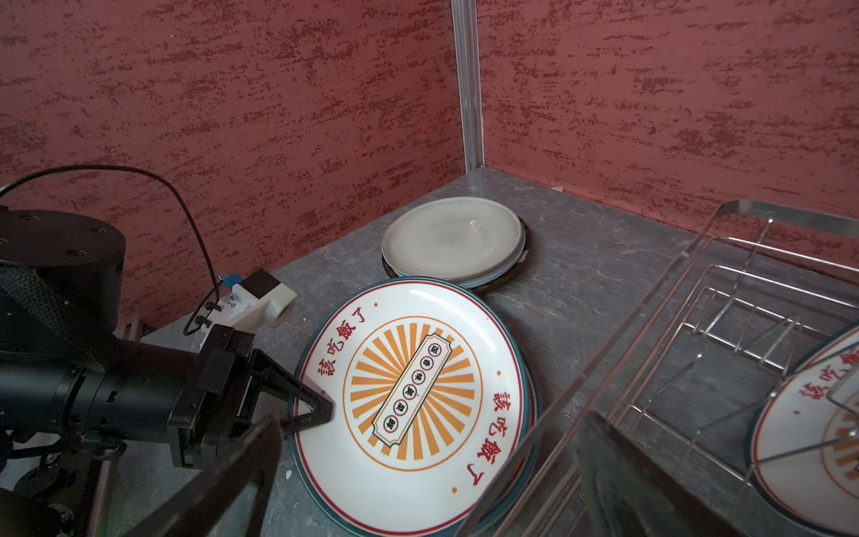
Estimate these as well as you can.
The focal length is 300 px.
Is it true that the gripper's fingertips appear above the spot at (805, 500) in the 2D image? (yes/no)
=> Yes.
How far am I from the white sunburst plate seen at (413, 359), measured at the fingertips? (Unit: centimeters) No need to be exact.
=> 20 cm.
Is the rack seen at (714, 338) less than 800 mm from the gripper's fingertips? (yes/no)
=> Yes.
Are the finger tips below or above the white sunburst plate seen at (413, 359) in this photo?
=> Below.
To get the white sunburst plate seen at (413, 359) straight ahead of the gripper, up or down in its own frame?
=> Down.
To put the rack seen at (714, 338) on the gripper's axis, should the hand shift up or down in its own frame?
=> Down.
